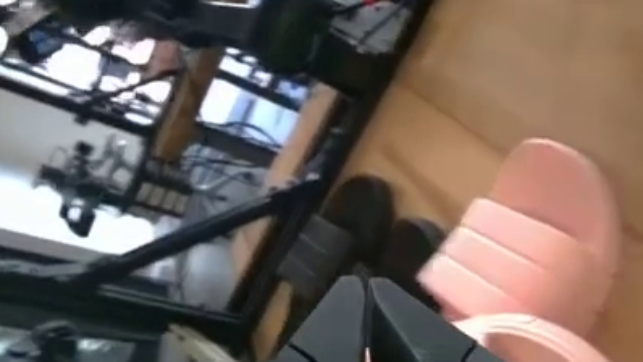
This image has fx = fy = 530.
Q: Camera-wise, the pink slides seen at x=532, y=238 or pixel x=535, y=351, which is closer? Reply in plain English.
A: Between the pink slides seen at x=532, y=238 and pixel x=535, y=351, the lens is nearest to pixel x=535, y=351.
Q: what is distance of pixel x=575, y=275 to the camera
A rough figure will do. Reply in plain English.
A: By my estimate, pixel x=575, y=275 is 32cm from the camera.
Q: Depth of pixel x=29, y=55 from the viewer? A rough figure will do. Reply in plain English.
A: Relative to the camera, pixel x=29, y=55 sits at a depth of 37cm.
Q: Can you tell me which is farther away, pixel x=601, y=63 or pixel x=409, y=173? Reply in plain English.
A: Of the pair pixel x=601, y=63 and pixel x=409, y=173, the one farther out is pixel x=409, y=173.
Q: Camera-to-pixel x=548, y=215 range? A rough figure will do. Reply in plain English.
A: By my estimate, pixel x=548, y=215 is 36cm from the camera.
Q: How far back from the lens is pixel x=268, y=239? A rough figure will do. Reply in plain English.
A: By my estimate, pixel x=268, y=239 is 70cm from the camera.
